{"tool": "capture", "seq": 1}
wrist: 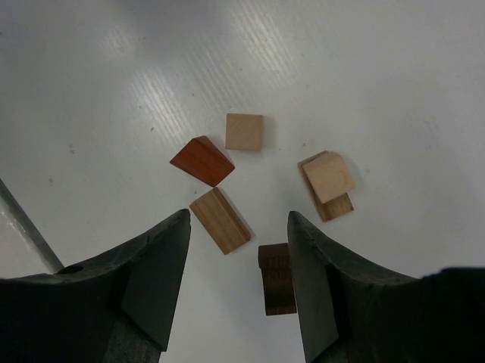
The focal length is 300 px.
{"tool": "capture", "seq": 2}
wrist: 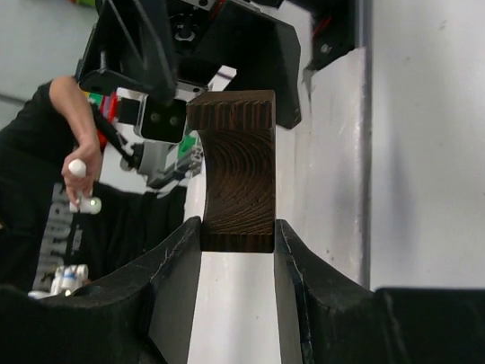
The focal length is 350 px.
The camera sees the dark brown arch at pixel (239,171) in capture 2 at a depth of 14.9 centimetres.
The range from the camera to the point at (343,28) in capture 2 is 42.4 centimetres.
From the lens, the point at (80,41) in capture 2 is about 255.6 centimetres away.
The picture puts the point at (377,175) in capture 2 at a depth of 34.7 centimetres.
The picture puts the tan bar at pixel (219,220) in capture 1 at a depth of 27.8 centimetres.
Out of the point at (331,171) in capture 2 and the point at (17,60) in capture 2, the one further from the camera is the point at (17,60) in capture 2.
